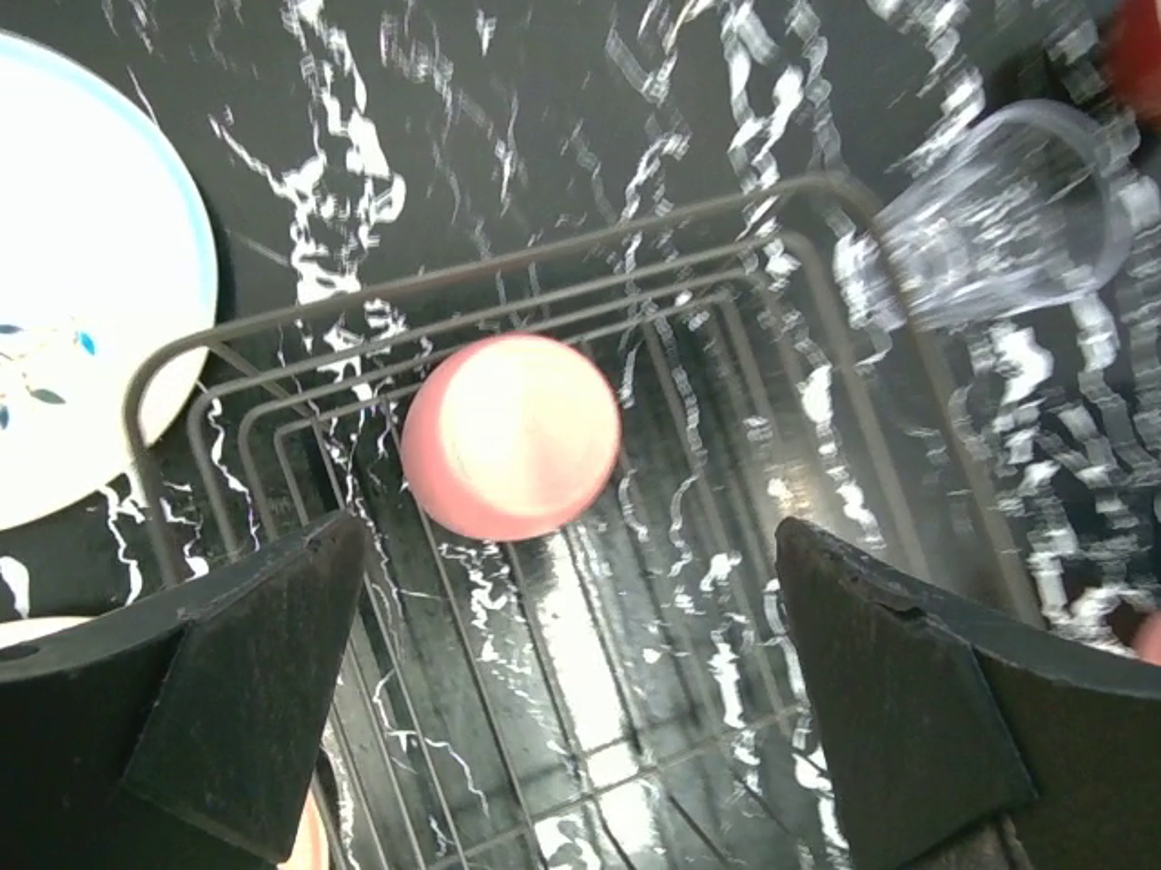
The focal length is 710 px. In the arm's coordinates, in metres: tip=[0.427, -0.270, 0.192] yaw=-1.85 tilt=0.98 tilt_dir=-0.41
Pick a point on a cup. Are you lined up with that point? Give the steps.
Cup: pixel (512, 435)
Where the gripper would land if it went straight down: (539, 528)
Error right in the picture ≈ -0.008 m
Error up in the picture ≈ 0.026 m
Picture right, in the arm's axes = (cos(yaw), sin(yaw)) = (cos(-1.85), sin(-1.85)) = (-0.276, -0.961)
Picture up, in the arm's axes = (-sin(yaw), cos(yaw)) = (0.961, -0.276)
Move = error right × picture right + error up × picture up = -0.008 × (-0.276, -0.961) + 0.026 × (0.961, -0.276) = (0.027, 0.001) m
Goal = tip + move = (0.427, -0.270) + (0.027, 0.001) = (0.454, -0.269) m
Length of the move = √(0.027² + 0.001²) = 0.027 m
Lined up (within 0.02 m)? 0.027 ≥ 0.02, so no
